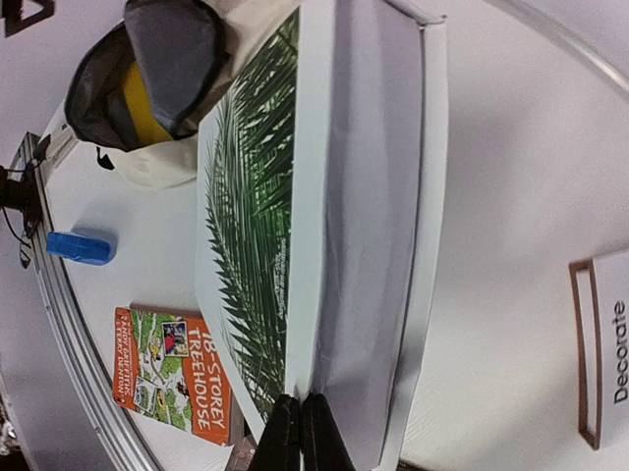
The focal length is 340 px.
[request] Estimate how far from the lens point (49, 91) is.
[reply] About 59.3 cm
[request] Find any pages. Give the pixel, then the depth in centimetres. Write None for anything that's not in the picture.
[reply] (369, 196), 8.0 cm
[request] Tell me the distance from the camera to point (599, 205).
[reply] About 22.3 cm
